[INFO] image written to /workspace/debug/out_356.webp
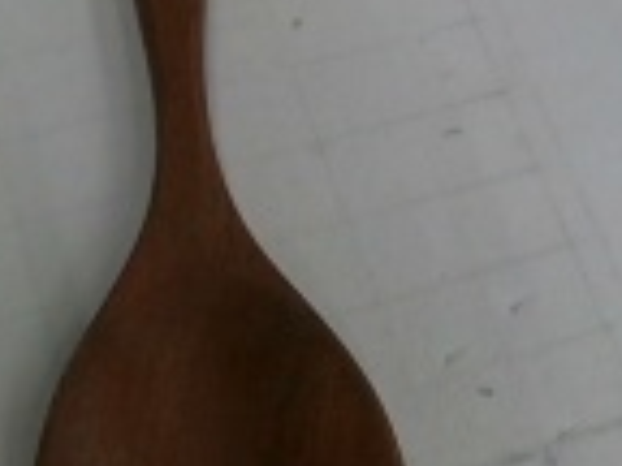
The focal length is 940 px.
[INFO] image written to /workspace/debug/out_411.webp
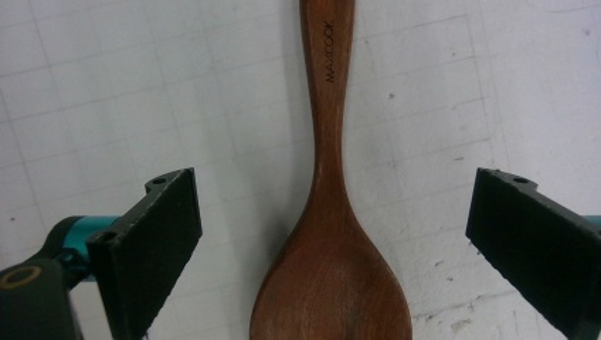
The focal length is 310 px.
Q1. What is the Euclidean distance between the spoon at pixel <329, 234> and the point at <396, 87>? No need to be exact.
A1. 7 centimeters

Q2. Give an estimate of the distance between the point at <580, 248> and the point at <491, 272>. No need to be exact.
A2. 10 centimeters

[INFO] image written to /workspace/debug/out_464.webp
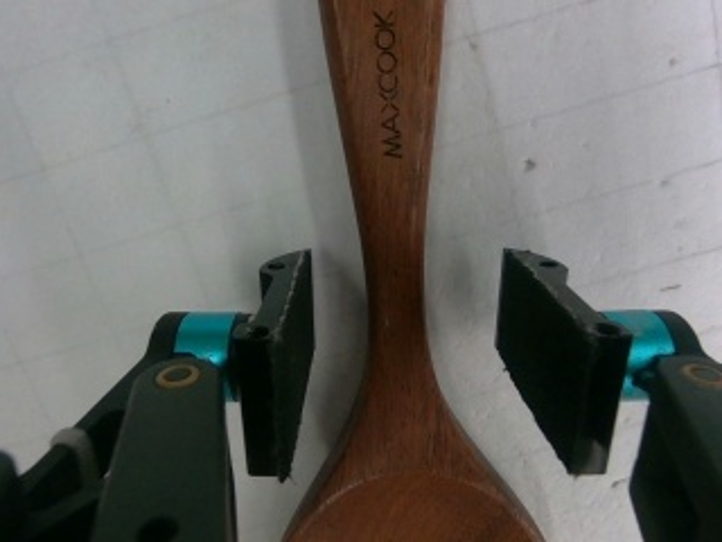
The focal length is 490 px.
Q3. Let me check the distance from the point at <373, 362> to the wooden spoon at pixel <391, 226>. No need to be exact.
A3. 3 centimeters

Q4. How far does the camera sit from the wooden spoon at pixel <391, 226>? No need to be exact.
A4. 8 centimeters

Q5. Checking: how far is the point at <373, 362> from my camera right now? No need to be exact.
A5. 9 centimeters

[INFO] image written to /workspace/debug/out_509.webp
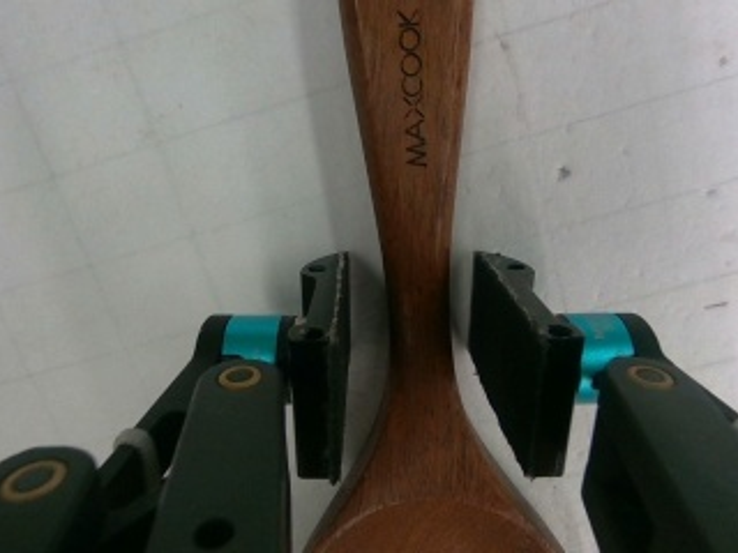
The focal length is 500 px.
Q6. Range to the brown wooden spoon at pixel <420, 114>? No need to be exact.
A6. 8 centimeters

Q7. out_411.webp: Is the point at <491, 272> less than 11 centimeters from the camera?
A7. nope

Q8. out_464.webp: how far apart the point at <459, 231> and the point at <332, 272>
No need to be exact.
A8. 3 centimeters

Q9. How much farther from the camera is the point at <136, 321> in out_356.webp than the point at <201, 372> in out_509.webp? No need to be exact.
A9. 12 centimeters

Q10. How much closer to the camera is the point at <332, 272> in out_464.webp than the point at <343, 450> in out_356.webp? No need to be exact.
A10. 8 centimeters

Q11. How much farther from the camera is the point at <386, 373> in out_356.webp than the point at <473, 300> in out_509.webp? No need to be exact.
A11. 12 centimeters

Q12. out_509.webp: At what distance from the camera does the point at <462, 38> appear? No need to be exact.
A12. 8 centimeters

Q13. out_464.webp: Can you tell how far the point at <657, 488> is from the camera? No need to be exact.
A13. 6 centimeters

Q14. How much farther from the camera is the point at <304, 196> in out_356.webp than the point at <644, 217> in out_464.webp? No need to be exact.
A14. 11 centimeters

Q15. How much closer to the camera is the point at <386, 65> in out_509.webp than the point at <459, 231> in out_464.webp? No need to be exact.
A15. 3 centimeters

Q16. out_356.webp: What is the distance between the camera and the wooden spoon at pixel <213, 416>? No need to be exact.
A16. 19 centimeters

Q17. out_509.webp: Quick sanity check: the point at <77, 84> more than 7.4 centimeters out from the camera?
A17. yep

